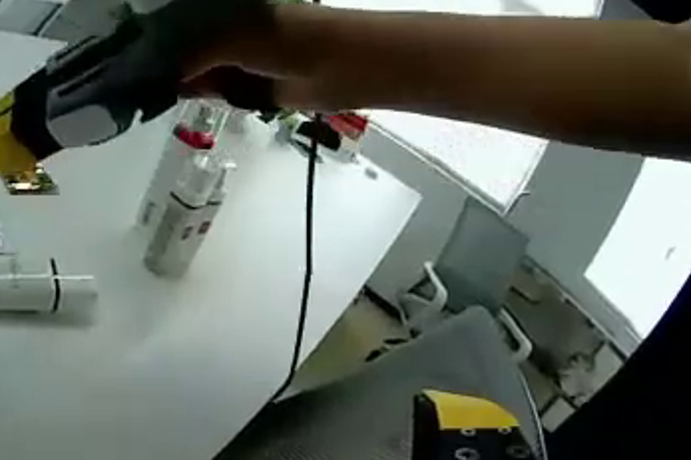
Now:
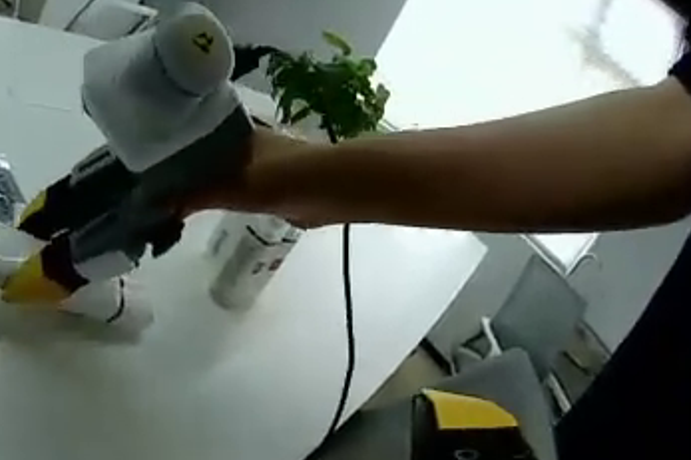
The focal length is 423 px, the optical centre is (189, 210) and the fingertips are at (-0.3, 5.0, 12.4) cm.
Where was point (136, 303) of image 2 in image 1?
[73, 287]
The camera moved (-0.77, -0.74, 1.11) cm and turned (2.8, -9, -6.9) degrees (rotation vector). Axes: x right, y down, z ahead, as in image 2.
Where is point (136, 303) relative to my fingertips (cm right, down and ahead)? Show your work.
Match in image 1: (73, 287)
Lens distortion: small
Corrected for the turn = (73, 287) rotated by (-2.8, 9, 6.9) degrees = (132, 295)
Parallax in y = 295 - 303 = -8 px, too small to triangulate
Depth by eye ≈ 32.0 cm
Right of the camera ≈ -4.1 cm
Down from the camera ≈ 7.2 cm
From the fingertips = (right, down, depth) - fingertips = (-4.1, 7.2, 32.0) - (-0.3, 5.0, 12.4) = (-3.8, 2.2, 19.6) cm
Between the fingers? no
